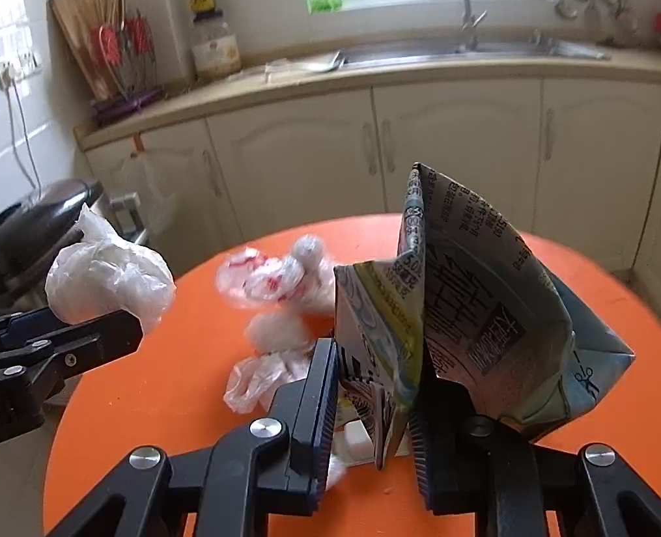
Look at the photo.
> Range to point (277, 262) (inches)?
12.9 in
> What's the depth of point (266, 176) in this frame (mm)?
1049 mm
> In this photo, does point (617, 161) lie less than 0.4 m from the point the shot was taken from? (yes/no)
no
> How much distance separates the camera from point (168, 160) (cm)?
104.3 cm
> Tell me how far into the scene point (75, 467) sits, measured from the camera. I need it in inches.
10.8 in
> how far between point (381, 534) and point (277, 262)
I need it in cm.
22.0 cm
